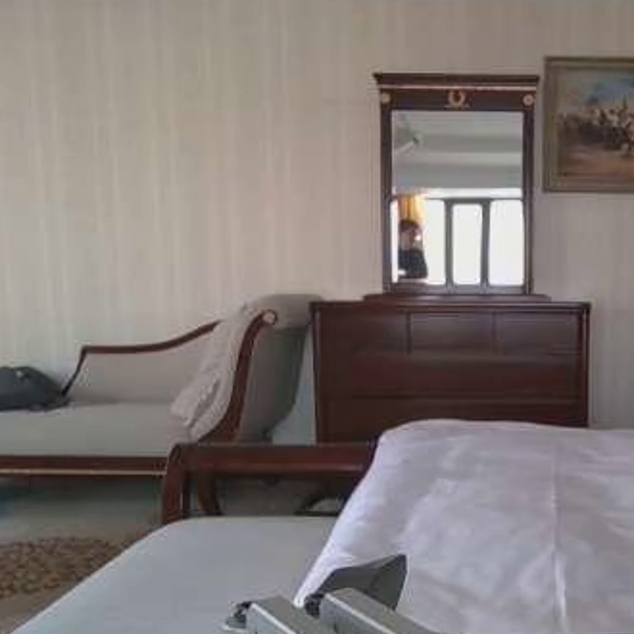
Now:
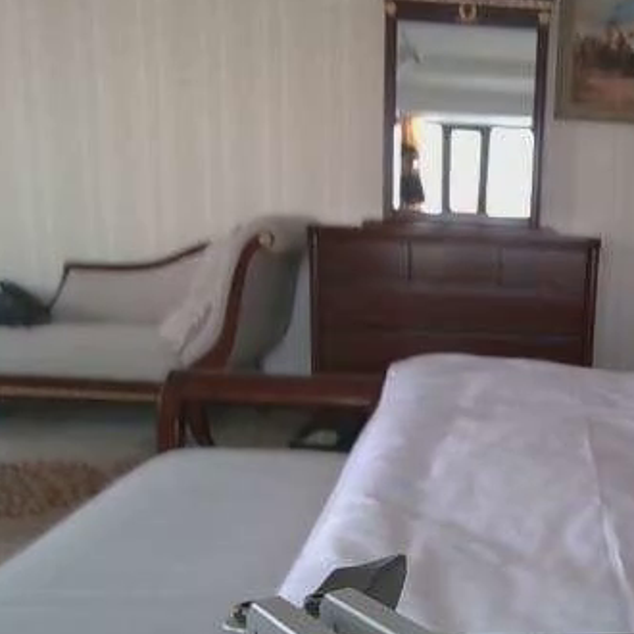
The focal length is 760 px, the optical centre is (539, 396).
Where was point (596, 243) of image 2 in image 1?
[586, 307]
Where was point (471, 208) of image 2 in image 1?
[472, 278]
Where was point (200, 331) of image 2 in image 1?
[209, 406]
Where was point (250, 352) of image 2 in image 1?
[258, 425]
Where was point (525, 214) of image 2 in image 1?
[520, 282]
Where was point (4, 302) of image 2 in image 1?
[24, 387]
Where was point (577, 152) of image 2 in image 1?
[565, 222]
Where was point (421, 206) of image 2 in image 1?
[422, 278]
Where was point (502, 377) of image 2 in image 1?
[484, 439]
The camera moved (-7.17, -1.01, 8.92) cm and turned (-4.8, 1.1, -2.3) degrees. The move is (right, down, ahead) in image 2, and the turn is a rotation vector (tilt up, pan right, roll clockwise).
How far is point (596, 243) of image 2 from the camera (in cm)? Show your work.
Match in image 1: (586, 307)
Lens distortion: small
Corrected for the turn = (586, 307) rotated by (4.8, -1.1, 2.3) degrees = (577, 244)
Disparity in x = 577 - 596 = -19 px
Pixels from centre = 577 - 539 = 38 px
Depth = (focal length · move right - pixels from centre · move ahead) / disparity = (760 · (-7.17) - 38 · 8.92) / (-19) = (-5449.2 - 338.96) / (-19) = -5788.16 / (-19) = 304.6 cm
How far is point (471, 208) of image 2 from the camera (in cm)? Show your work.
Match in image 1: (472, 278)
Lens distortion: small
Corrected for the turn = (472, 278) rotated by (4.8, -1.1, 2.3) degrees = (462, 209)
Disparity in x = 462 - 471 = -9 px, too small to triangulate
Depth ≈ 340.9 cm
